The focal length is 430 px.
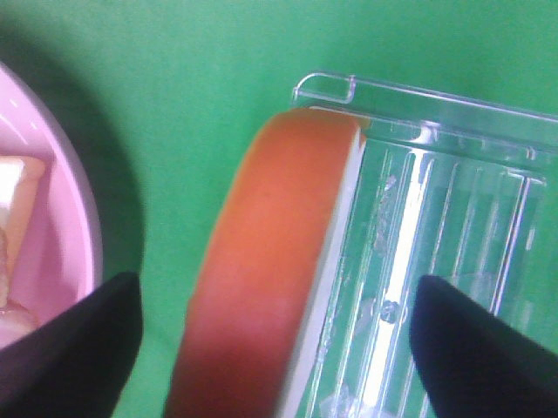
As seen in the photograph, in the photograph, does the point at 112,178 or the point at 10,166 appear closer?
the point at 10,166

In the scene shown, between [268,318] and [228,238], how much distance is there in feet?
0.05

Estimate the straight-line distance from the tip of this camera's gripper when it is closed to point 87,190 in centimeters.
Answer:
10.5

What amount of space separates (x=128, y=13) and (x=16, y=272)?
12.6cm

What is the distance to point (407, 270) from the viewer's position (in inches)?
8.35

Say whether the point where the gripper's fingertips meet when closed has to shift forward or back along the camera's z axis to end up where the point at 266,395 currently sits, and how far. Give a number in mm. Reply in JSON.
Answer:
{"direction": "back", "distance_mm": 50}

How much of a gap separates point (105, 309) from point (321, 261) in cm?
5.1

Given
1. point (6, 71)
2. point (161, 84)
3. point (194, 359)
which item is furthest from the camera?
point (161, 84)

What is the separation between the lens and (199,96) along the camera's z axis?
0.667 ft

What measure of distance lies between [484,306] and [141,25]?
0.682 ft

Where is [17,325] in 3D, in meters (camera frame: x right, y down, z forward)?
(-0.107, 0.054, 0.179)

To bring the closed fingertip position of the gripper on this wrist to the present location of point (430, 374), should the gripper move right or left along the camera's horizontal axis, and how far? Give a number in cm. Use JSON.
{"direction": "right", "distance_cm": 3.8}

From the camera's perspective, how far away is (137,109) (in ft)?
0.67

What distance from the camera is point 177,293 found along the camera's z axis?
212 mm

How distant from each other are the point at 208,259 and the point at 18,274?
0.16m

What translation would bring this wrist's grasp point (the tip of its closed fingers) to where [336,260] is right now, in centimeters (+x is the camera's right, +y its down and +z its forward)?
(2.7, 0.1, 8.9)

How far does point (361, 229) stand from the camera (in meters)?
0.21

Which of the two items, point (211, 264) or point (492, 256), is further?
point (492, 256)

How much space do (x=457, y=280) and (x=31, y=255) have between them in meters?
0.20

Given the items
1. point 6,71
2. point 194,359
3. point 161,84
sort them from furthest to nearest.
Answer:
point 161,84 → point 6,71 → point 194,359

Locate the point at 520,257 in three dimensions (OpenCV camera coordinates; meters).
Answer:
(0.116, 0.031, 0.211)

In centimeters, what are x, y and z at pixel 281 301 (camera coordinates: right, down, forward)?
(0.0, 1.8, 7.1)

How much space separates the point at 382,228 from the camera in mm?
210

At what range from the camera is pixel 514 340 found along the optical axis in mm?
87

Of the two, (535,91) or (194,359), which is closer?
(194,359)

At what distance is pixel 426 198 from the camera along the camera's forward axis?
21.0 cm

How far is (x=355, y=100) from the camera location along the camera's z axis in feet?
0.67
